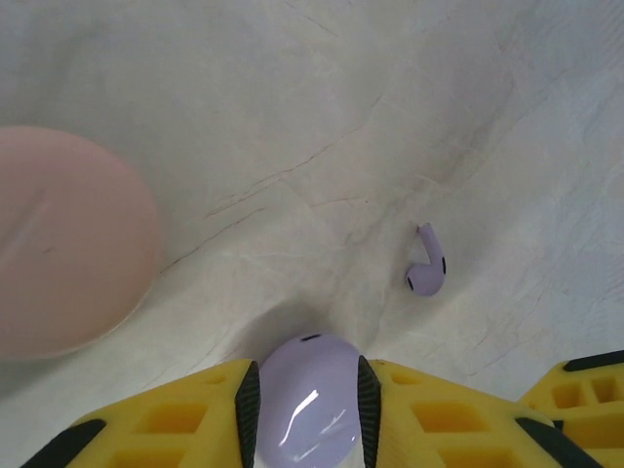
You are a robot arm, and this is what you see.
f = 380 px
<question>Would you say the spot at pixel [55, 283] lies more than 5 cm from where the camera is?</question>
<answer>Yes.</answer>
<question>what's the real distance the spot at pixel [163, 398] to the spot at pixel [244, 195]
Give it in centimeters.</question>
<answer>7.0 cm.</answer>
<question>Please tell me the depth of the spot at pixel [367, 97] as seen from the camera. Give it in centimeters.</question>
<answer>15.2 cm.</answer>
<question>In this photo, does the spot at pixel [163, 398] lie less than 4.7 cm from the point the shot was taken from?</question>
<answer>No.</answer>
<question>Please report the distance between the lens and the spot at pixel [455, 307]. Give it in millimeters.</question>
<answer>206 mm.</answer>
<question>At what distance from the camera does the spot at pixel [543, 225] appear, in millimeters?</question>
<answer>263 mm.</answer>
